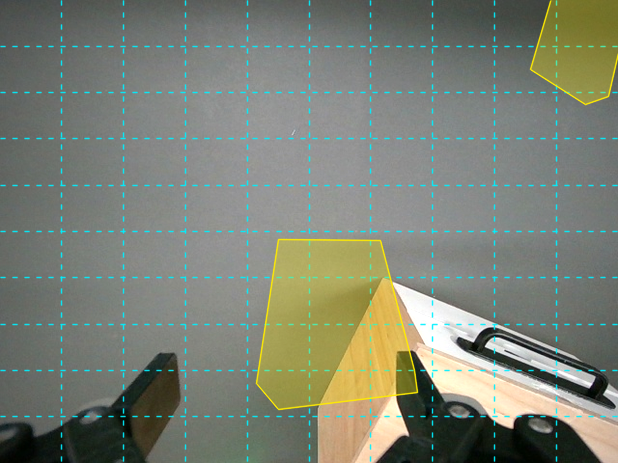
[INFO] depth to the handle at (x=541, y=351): 0.42 m.
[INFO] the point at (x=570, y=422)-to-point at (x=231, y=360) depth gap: 0.23 m.
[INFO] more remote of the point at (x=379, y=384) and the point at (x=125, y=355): The point at (x=125, y=355).
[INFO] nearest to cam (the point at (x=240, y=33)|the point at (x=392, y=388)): The point at (x=392, y=388).
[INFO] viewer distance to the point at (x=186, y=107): 0.52 m.
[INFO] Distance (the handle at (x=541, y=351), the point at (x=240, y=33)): 0.55 m.
